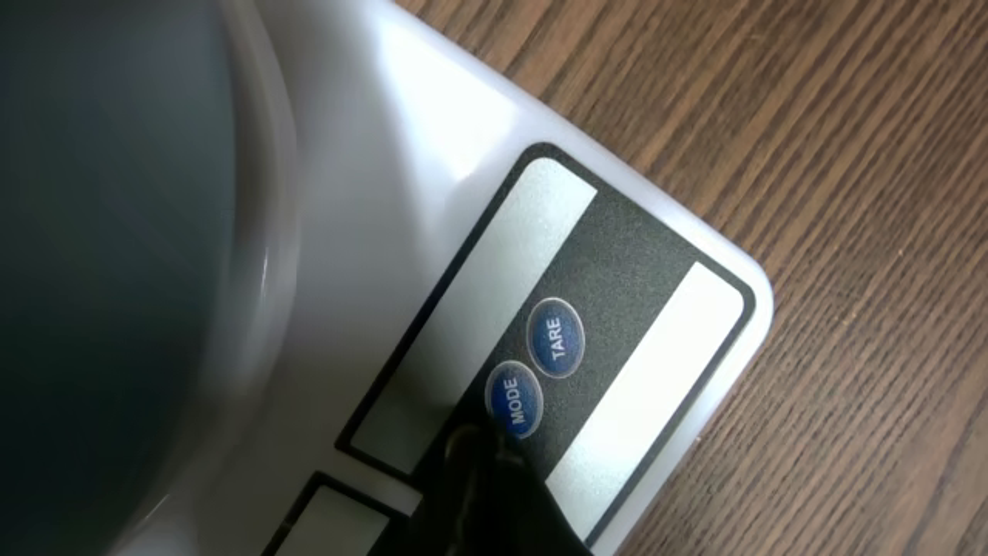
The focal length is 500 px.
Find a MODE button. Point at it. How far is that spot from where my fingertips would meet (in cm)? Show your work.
Where the fingertips would meet: at (490, 456), depth ≈ 9.5 cm
MODE button: at (517, 403), depth ≈ 9.7 cm
Forward = object depth − fingertip depth = 9.7 − 9.5 = 0.2 cm
Right of the fingertips ≈ 0.5 cm
Down from the fingertips ≈ -1.0 cm
Straight-line distance = √(forward² + right² + down²) = √(0.2² + 0.5² + (-1.0)²) = 1.1 cm
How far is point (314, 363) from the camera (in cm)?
9.2
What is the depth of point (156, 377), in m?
0.087
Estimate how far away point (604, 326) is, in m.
0.096
